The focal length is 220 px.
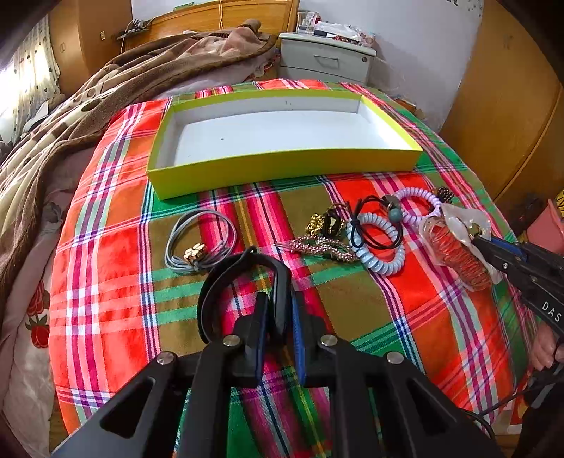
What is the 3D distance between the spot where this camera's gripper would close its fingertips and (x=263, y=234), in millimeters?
50

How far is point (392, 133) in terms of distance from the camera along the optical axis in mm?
227

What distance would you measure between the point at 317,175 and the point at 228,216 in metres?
0.090

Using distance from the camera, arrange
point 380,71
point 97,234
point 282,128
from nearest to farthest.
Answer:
1. point 97,234
2. point 282,128
3. point 380,71

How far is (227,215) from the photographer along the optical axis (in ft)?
0.521

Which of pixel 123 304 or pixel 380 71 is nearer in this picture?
pixel 123 304

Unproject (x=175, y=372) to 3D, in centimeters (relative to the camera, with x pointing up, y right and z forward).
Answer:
(-4.7, -3.7, 6.2)

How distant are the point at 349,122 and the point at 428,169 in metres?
0.125

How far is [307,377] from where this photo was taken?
0.210 feet

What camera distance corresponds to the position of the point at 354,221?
14.6 cm

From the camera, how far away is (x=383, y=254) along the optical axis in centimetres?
15.3

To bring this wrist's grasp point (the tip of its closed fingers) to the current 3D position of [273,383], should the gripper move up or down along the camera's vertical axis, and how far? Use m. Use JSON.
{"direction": "down", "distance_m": 0.045}

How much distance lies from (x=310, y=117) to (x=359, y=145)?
0.081 metres

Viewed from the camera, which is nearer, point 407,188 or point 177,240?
point 177,240

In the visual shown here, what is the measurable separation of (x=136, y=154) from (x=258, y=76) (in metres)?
0.734

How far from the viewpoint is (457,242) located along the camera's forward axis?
0.381 ft

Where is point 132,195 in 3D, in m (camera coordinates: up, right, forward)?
(0.045, -0.140, 0.170)

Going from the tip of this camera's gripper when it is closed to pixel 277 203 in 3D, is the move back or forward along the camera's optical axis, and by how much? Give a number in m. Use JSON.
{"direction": "forward", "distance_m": 0.039}

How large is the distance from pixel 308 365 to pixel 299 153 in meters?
0.148

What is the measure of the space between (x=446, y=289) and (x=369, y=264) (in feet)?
0.270

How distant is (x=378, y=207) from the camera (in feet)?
0.586

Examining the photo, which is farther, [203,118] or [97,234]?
[203,118]

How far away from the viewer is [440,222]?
0.127 metres

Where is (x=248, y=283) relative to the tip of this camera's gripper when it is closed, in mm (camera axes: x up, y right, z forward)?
(8, -19, 7)

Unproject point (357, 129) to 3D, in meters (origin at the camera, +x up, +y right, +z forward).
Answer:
(0.152, 0.106, 0.250)

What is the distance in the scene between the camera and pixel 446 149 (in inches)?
10.44

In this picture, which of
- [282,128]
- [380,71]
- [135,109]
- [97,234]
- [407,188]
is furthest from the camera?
[380,71]
